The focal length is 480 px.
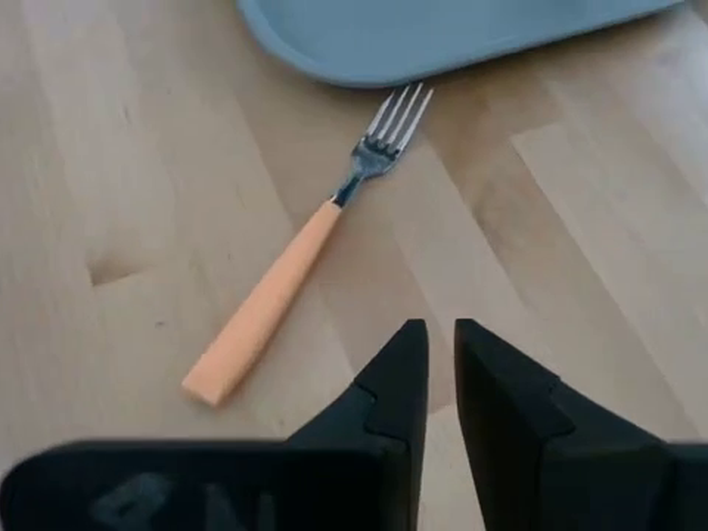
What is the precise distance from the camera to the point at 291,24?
1.018ft

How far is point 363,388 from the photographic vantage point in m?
0.07

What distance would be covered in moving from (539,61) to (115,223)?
27.8cm

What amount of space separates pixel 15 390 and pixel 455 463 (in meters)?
0.19

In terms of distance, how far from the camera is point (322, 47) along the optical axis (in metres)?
0.30

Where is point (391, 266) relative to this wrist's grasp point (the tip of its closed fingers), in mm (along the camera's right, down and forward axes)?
(-1, -18, 136)

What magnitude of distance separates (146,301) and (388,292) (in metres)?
0.11

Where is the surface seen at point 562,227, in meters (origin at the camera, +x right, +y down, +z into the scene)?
(0.118, -0.021, 0.259)

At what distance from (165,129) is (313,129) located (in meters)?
0.08

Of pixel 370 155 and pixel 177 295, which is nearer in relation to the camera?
pixel 177 295

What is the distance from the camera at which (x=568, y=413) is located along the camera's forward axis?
0.06 metres

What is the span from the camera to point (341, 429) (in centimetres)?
6.1

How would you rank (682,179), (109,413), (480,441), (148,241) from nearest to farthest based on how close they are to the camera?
1. (480,441)
2. (109,413)
3. (148,241)
4. (682,179)

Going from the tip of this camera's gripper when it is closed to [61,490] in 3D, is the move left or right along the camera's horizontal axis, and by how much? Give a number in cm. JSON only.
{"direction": "left", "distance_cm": 4.2}

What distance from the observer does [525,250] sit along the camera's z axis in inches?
9.92

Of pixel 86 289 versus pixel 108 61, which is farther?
pixel 108 61

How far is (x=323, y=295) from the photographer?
0.23 meters

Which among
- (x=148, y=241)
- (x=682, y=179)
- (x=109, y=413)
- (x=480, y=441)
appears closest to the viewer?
(x=480, y=441)

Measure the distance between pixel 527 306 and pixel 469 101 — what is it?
138 millimetres

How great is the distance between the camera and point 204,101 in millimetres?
281

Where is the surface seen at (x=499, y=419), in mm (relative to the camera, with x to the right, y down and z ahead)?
(24, 25, 76)

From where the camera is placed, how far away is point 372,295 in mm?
236

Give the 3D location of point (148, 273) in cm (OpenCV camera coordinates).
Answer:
(-9.6, 0.4, 23.5)

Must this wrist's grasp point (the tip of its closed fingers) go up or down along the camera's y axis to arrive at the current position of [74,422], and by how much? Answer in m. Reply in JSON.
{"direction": "down", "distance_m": 0.045}

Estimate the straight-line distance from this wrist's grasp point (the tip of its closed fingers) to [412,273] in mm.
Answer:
136

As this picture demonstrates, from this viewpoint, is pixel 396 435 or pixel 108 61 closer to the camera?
pixel 396 435

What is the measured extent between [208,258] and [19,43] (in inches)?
7.07
